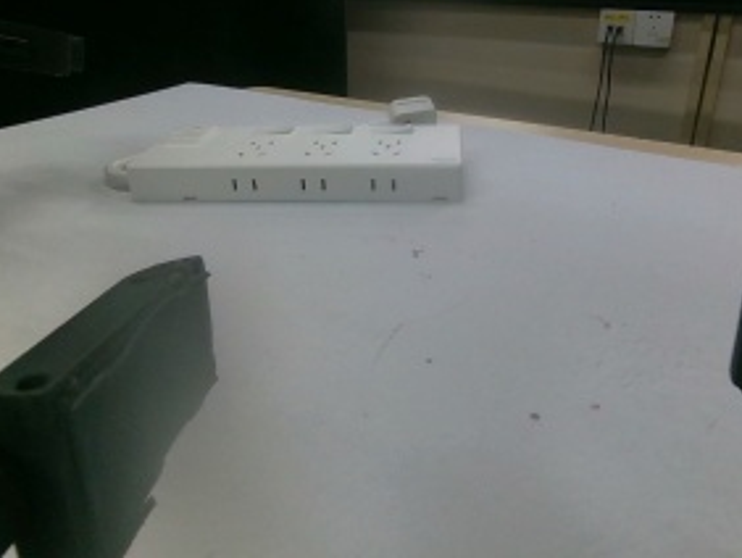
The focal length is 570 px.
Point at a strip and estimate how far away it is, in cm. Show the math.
Pixel: (296, 164)
Edge pixels: (127, 163), (461, 163)
Apparent size = 461 - 127 = 334 px
Real size ≈ 21.3 cm
Distance = focal length · real size / apparent size = 570 · 21.3 / 334 = 36.4 cm
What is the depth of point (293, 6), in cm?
127.7
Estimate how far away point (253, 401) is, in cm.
20.3
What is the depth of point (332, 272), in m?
0.282
